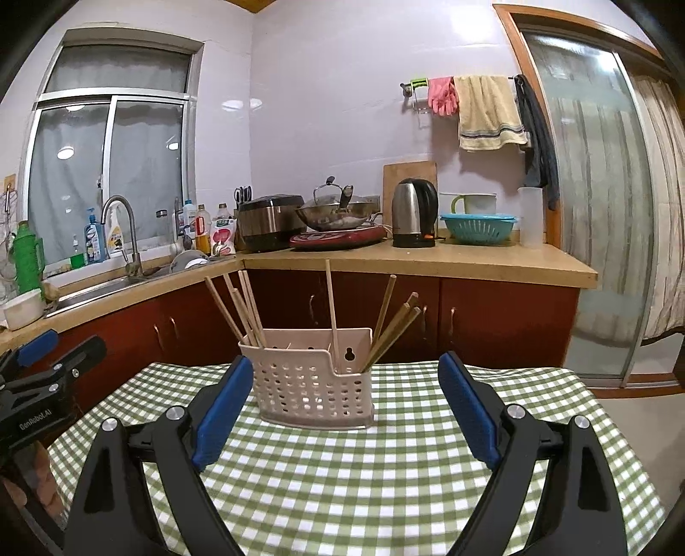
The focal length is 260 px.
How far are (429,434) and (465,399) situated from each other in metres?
0.307

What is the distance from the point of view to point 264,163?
152.3 centimetres

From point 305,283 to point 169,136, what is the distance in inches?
56.76

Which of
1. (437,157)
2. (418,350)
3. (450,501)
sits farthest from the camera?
(437,157)

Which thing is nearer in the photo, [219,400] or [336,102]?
[219,400]

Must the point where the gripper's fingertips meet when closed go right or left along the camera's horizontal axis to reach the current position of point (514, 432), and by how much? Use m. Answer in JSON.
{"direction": "right", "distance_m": 0.053}

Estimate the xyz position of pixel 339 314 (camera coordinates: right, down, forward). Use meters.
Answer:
(-0.016, 0.079, 0.804)

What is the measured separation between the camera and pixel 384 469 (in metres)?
0.279

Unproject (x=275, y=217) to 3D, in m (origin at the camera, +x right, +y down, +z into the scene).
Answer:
(-0.289, -0.297, 1.053)

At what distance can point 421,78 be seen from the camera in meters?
0.863

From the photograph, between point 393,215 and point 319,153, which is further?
point 319,153

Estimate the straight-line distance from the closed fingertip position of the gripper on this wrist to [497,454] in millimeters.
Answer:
86

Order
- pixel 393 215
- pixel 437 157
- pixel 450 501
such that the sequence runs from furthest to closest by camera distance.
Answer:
pixel 437 157 → pixel 393 215 → pixel 450 501

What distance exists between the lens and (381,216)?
122.2cm

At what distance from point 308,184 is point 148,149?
3.521ft

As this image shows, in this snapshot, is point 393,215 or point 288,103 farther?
point 288,103

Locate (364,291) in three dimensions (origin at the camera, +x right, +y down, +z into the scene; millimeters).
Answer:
(54, 9, 736)

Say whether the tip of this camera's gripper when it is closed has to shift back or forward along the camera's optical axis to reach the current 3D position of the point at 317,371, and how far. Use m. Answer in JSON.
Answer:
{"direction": "forward", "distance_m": 0.202}

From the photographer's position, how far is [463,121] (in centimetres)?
84.1

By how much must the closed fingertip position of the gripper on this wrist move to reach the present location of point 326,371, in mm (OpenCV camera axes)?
(-24, 72, 201)

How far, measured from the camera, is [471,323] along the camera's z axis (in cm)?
60.2

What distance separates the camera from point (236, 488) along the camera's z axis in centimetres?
24.6

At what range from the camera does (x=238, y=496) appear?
23.2 cm

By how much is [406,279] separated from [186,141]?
1566 mm

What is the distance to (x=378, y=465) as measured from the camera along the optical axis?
0.286m

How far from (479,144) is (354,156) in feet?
2.052

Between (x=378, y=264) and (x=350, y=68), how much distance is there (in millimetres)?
1206
